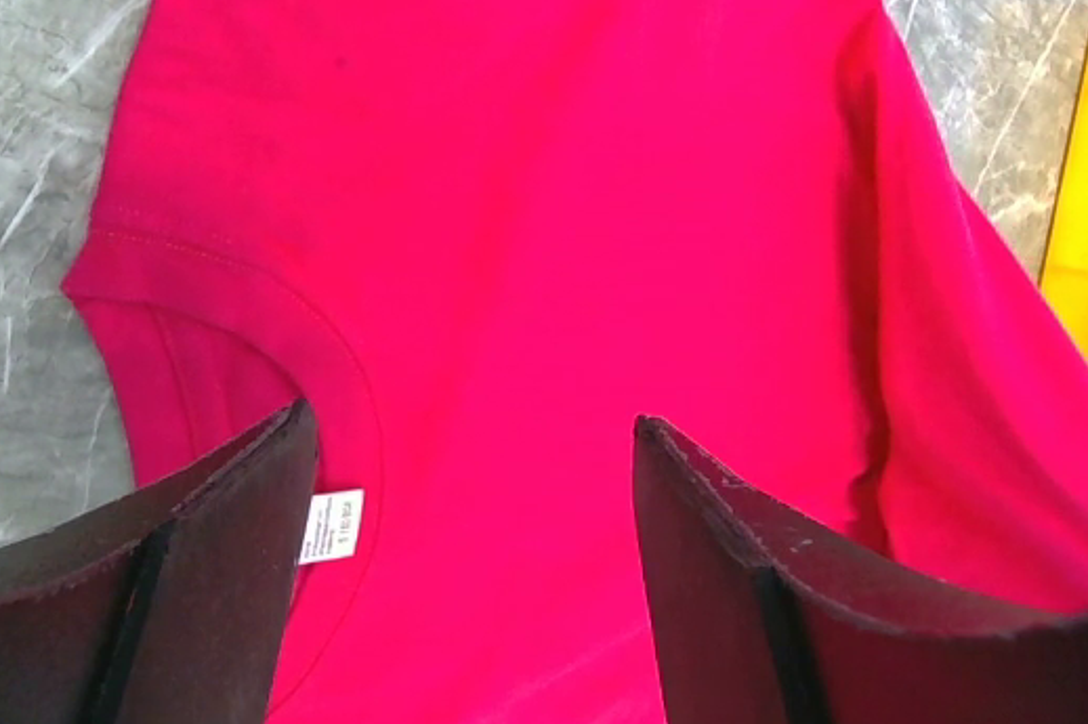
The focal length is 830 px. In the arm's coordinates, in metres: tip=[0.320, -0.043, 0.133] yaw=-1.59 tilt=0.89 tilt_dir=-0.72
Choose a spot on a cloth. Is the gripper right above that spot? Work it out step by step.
Cloth: pixel (519, 143)
Going straight down, the gripper lands at: (239, 314)
Error right in the picture: about 0.098 m
Error up in the picture: about 0.048 m
Picture right, in the arm's axes = (cos(yaw), sin(yaw)) = (cos(-1.59), sin(-1.59)) = (-0.019, -1.000)
Picture up, in the arm's axes = (-sin(yaw), cos(yaw)) = (1.000, -0.019)
Move = error right * picture right + error up * picture up = 0.098 * (-0.019, -1.000) + 0.048 * (1.000, -0.019) = (0.046, -0.099) m
New position = tip + move = (0.320, -0.043) + (0.046, -0.099) = (0.366, -0.142) m
Length of the move = sqrt(0.046^2 + (-0.099)^2) = 0.109 m
Lined up (within 0.02 m)? 0.109 >= 0.02, so no
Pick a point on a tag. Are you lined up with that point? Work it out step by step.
Tag: pixel (332, 517)
Going straight down, the gripper lands at: (239, 314)
Error right in the picture: about 0.027 m
Error up in the picture: about -0.072 m
Picture right, in the arm's axes = (cos(yaw), sin(yaw)) = (cos(-1.59), sin(-1.59)) = (-0.019, -1.000)
Picture up, in the arm's axes = (-sin(yaw), cos(yaw)) = (1.000, -0.019)
Move = error right * picture right + error up * picture up = 0.027 * (-0.019, -1.000) + (-0.072) * (1.000, -0.019) = (-0.073, -0.026) m
New position = tip + move = (0.320, -0.043) + (-0.073, -0.026) = (0.247, -0.069) m
Length of the move = sqrt((-0.073)^2 + (-0.026)^2) = 0.077 m
Lined up (within 0.02 m)? 0.077 >= 0.02, so no
